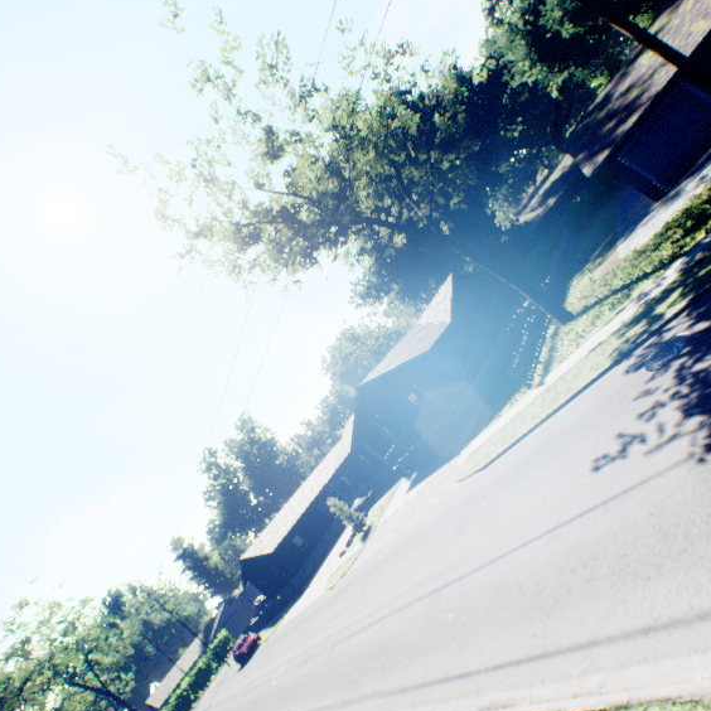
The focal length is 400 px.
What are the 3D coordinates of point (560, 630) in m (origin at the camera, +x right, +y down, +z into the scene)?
(3.30, 4.44, 6.17)

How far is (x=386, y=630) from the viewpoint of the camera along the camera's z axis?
1238 centimetres

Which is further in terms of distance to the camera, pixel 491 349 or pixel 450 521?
pixel 491 349

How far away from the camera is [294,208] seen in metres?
18.3

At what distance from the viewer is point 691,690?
391 cm

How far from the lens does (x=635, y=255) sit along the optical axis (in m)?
16.9

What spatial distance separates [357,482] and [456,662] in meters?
43.2

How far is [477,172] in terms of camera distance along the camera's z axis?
5135cm

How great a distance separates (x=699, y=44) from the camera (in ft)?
53.3

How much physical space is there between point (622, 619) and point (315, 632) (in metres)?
19.7

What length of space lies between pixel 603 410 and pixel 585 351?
454cm

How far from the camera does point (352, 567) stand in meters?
23.8

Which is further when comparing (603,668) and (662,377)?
(662,377)

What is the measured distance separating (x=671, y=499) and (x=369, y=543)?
20.5m

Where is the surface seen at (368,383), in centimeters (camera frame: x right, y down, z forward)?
(95, 201, 2742)

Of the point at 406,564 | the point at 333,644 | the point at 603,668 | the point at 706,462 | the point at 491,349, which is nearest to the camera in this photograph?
the point at 603,668

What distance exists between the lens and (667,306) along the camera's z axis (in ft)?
34.9

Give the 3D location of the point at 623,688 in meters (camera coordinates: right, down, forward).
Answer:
(3.30, 4.11, 4.66)

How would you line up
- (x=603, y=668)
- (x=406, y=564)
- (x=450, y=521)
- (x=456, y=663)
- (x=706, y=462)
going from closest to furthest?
(x=603, y=668)
(x=706, y=462)
(x=456, y=663)
(x=450, y=521)
(x=406, y=564)

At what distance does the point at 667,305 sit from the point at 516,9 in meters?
54.2

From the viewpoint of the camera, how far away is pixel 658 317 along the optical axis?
35.0 ft

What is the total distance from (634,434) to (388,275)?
133 feet

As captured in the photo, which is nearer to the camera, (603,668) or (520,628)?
(603,668)
